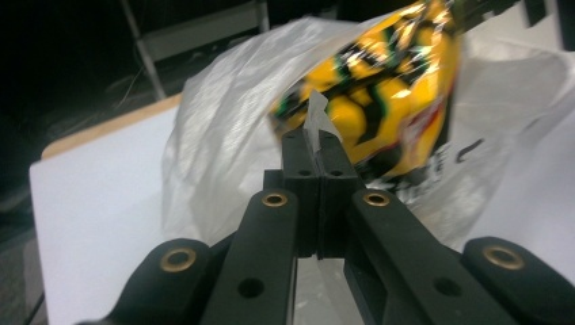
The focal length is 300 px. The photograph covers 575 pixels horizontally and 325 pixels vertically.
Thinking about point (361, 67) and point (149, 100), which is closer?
point (361, 67)

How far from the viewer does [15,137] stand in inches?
46.43

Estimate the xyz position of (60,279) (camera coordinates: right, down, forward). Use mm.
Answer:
(-194, 100, 249)

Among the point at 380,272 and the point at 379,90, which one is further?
the point at 379,90

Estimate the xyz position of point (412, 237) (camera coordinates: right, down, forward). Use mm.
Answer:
(27, 16, 63)

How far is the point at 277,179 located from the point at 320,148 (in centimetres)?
1.9

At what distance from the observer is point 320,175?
8.6 centimetres

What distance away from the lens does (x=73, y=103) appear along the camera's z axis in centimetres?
155.7

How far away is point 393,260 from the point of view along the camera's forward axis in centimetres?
5.6

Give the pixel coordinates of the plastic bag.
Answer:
[224,127]

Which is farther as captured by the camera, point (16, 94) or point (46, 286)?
point (16, 94)

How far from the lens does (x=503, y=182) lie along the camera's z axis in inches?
11.58

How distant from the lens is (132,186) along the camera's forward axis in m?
0.325

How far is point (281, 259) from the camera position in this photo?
0.057m

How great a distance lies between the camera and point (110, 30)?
1.656 meters

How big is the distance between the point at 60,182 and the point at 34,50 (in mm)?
1455

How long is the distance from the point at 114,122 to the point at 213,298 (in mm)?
492

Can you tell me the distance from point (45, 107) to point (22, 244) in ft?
2.901
